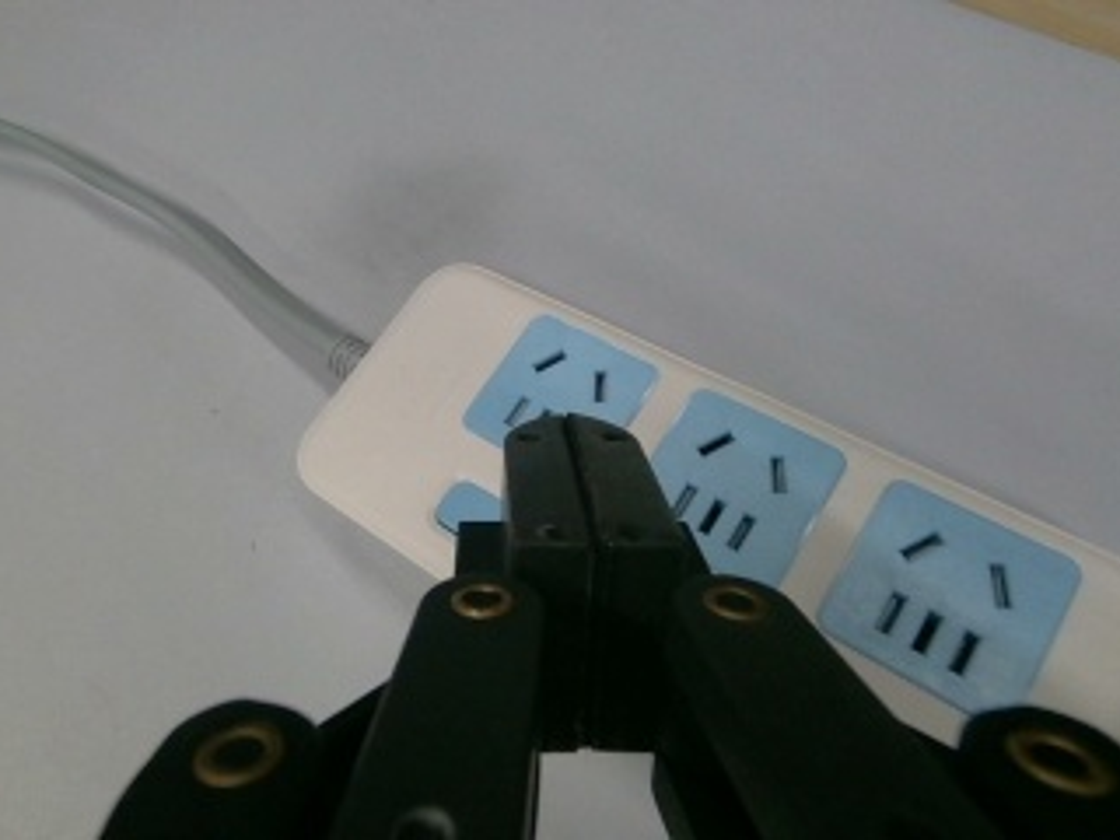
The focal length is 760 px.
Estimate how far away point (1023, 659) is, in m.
0.128
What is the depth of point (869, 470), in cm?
14.7
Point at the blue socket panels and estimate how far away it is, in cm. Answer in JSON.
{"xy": [757, 467], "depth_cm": 15.3}
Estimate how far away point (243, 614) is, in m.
0.197
